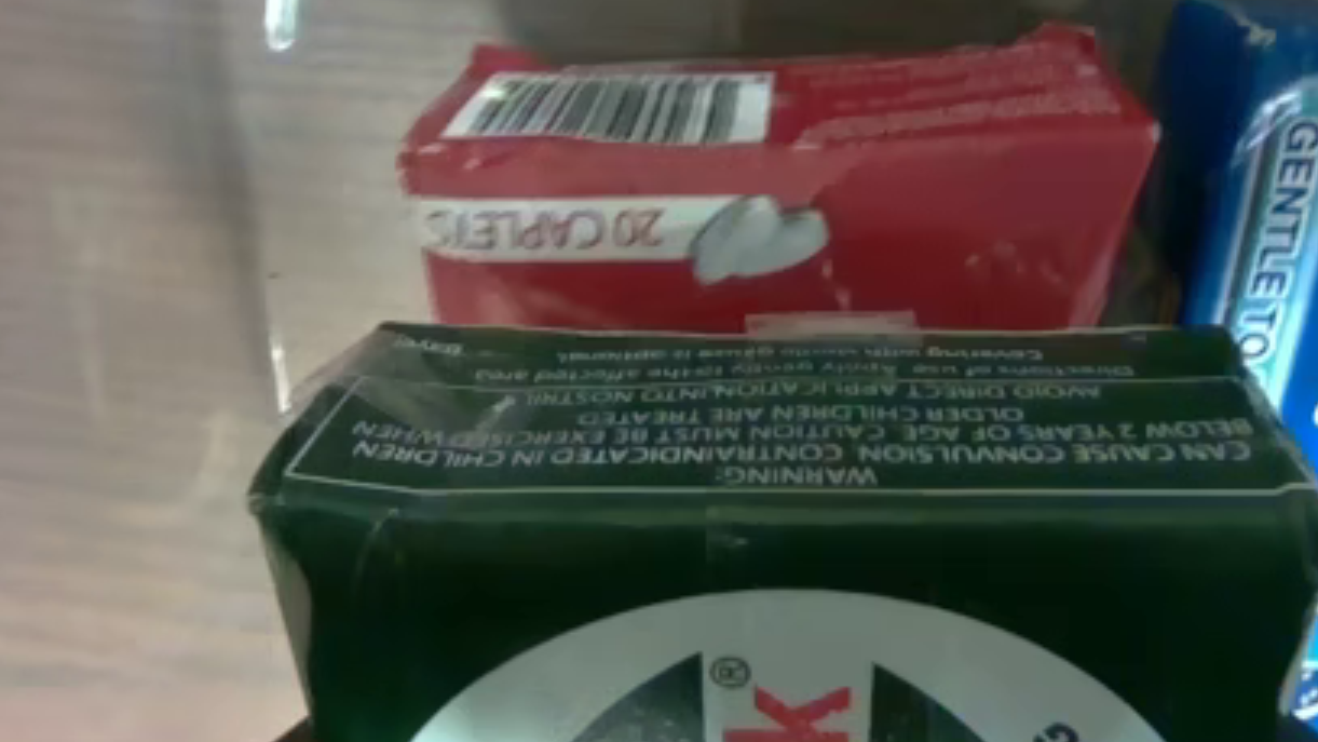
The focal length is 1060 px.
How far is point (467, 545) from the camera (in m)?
0.059
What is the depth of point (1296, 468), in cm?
6.2
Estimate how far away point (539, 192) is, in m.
0.092
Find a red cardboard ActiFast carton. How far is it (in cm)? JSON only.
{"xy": [697, 196], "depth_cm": 9.1}
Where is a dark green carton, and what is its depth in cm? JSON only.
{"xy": [798, 626], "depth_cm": 6.0}
